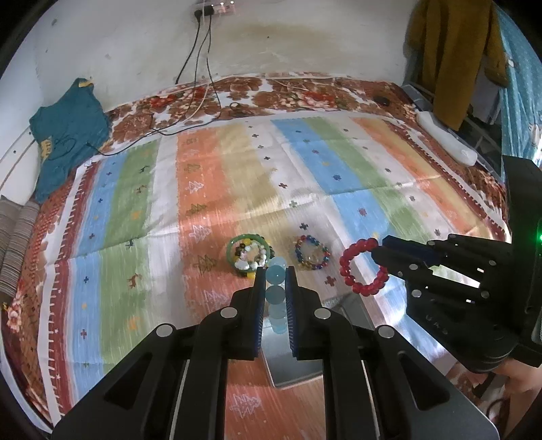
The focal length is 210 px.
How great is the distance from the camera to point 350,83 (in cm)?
88.2

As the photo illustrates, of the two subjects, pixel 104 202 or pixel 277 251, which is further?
pixel 104 202

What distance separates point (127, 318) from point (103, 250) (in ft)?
0.543

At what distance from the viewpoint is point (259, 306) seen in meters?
0.084

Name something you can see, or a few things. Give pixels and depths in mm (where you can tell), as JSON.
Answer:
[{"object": "multicoloured bead bracelet", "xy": [312, 252]}, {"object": "pale blue bead bracelet", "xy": [275, 274]}, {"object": "teal garment", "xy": [64, 135]}, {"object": "striped cloth", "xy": [305, 176], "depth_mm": 480}]

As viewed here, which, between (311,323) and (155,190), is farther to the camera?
(155,190)

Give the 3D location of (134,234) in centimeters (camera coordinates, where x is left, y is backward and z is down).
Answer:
(28.1, -35.1, 2.1)

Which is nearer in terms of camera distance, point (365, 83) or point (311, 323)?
point (311, 323)

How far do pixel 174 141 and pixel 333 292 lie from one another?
59.0cm

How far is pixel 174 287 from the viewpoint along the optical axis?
0.298 meters

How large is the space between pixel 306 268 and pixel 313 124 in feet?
1.748

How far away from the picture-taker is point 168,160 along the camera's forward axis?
0.492 metres

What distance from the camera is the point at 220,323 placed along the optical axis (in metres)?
0.069

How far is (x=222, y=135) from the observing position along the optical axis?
57.3cm

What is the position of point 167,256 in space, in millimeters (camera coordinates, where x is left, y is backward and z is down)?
(190, -331, 58)

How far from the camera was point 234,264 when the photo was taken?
31.8 centimetres

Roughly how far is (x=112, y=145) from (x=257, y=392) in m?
0.850

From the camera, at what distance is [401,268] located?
13.7cm
